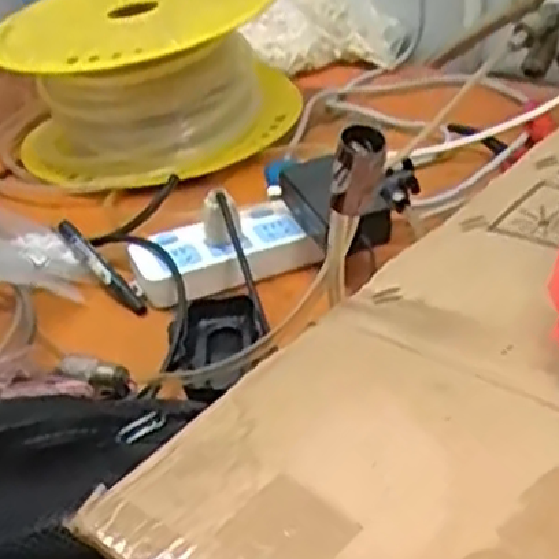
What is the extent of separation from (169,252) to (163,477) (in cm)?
40.2

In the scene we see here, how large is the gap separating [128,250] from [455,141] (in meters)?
0.334

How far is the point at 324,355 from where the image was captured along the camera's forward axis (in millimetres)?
412

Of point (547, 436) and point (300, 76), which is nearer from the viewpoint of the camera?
point (547, 436)

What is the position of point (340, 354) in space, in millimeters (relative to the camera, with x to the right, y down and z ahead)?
(27, 33, 409)

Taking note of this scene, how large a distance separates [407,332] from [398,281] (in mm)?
55

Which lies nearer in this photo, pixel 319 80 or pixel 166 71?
pixel 166 71

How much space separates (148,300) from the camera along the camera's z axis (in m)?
0.724

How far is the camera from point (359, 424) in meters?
0.366

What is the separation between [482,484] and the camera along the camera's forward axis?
33.2 cm

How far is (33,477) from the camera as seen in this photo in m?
0.479

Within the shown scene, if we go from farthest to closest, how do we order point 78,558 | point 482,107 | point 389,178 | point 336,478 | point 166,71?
point 482,107, point 166,71, point 389,178, point 78,558, point 336,478

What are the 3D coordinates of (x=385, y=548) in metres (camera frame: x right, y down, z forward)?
(0.037, 0.093, 0.314)

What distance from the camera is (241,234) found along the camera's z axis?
0.731 meters

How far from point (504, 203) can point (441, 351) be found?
13.5 centimetres

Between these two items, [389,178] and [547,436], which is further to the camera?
[389,178]

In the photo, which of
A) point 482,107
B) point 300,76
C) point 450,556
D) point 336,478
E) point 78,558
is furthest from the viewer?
point 300,76

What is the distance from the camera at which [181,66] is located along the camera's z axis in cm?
89.3

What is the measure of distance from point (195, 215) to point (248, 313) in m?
0.159

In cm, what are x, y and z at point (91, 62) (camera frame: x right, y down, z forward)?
(-16.6, -19.0, 83.7)

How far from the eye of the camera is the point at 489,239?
0.482 meters

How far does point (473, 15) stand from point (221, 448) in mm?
841

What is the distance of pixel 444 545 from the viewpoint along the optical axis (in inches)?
12.25
